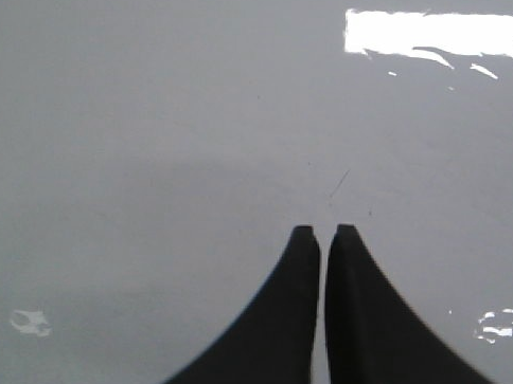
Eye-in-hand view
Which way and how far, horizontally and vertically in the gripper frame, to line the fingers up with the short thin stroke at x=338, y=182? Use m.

Move the gripper 0.008 meters to the right and 0.046 meters down.

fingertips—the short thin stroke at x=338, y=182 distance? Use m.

Close to 0.135 meters.

